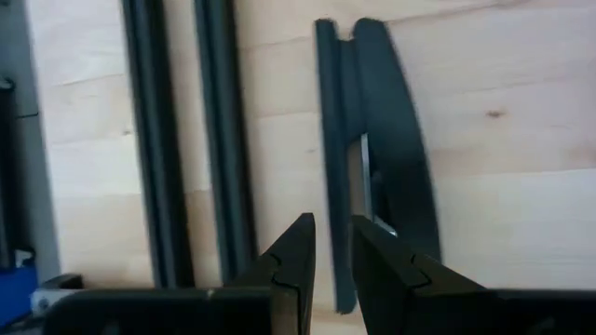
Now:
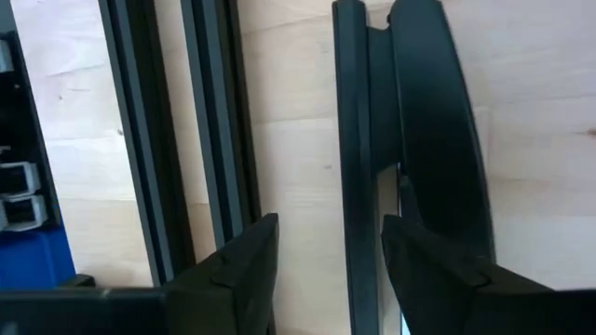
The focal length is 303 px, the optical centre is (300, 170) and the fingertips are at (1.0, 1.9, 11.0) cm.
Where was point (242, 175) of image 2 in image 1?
[240, 160]
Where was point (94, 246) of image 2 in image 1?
[87, 243]
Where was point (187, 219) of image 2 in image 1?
[185, 207]
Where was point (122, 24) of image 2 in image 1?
[143, 39]
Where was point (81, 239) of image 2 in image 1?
[75, 238]
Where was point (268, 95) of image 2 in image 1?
[261, 96]
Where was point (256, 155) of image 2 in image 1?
[250, 145]
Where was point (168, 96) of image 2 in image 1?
[175, 99]
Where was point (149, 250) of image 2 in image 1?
[151, 242]
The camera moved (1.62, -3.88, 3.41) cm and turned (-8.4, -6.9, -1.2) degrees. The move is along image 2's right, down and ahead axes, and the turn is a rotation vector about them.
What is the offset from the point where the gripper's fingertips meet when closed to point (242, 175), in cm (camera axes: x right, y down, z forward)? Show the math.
In image 1: (240, 160)
Lens distortion: small
Corrected for the turn = (240, 160) rotated by (8.4, 6.9, 1.2) degrees = (277, 115)
Shift in y = 115 − 175 = -60 px
Pixels from centre = 115 − 170 = -55 px
Depth = (focal length × move down − pixels from centre × move ahead) ÷ shift = (303 × (-3.88) − (-55) × 3.41) ÷ (-60) = (-1175.64 − (-187.55)) ÷ (-60) = -988.09 ÷ (-60) = 16.5 cm
Right of the camera = (x − centre x) × depth ÷ focal length = (242 − 300) × 16.5 ÷ 303 = -3.2 cm
Down from the camera = (y − centre y) × depth ÷ focal length = (175 − 170) × 16.5 ÷ 303 = 0.3 cm
From the fingertips = (right, down, depth) − fingertips = (-3.2, 0.3, 16.5) − (1.0, 1.9, 11.0) = (-4.2, -1.6, 5.5) cm
Is that point where the fingertips would close? no
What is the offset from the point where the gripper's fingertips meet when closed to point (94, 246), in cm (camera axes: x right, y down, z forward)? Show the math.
In image 1: (87, 243)
Lens distortion: small
Corrected for the turn = (87, 243) rotated by (8.4, 6.9, 1.2) degrees = (140, 190)
Shift in y = 190 − 246 = -56 px
Pixels from centre = 190 − 170 = 20 px
Depth = (focal length × move down − pixels from centre × move ahead) ÷ shift = (303 × (-3.88) − 20 × 3.41) ÷ (-56) = (-1175.64 − 68.2) ÷ (-56) = -1243.84 ÷ (-56) = 22.2 cm
Right of the camera ≈ -15.3 cm
Down from the camera ≈ 5.6 cm
From the fingertips = (right, down, depth) − fingertips = (-15.3, 5.6, 22.2) − (1.0, 1.9, 11.0) = (-16.3, 3.7, 11.2) cm
Is that point where the fingertips would close? no
